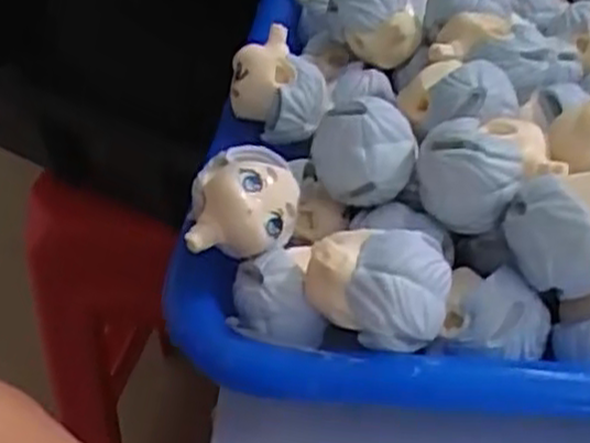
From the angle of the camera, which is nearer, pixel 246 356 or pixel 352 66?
pixel 246 356

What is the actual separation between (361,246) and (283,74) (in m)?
0.07

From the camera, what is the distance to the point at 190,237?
0.545 ft

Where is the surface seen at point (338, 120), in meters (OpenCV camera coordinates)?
(0.010, -0.023, 0.183)

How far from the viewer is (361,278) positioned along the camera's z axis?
155 mm

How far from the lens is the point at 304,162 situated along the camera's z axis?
0.20 meters

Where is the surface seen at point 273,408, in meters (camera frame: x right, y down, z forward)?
(-0.004, 0.037, 0.159)

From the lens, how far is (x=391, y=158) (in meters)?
0.18

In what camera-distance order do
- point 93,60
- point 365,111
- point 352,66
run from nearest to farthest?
point 365,111 < point 352,66 < point 93,60

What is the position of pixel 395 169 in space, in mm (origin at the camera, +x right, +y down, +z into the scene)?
(22, -11, 179)

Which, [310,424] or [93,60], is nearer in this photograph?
[310,424]

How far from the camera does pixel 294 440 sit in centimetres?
16.2

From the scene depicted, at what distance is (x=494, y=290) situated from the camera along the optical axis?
16.3 cm

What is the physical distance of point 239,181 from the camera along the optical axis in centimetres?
16.6

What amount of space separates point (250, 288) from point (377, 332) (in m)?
0.03

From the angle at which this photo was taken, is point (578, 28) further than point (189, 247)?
Yes

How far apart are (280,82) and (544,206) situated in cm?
8.1

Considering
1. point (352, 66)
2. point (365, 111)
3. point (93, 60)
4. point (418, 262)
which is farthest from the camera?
point (93, 60)

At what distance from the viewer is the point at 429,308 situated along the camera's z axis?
0.15 m

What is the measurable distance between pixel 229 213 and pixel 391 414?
0.05 metres

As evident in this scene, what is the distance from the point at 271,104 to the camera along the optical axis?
210 mm

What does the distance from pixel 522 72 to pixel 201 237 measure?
9.5 centimetres

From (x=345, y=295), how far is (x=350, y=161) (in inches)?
1.52
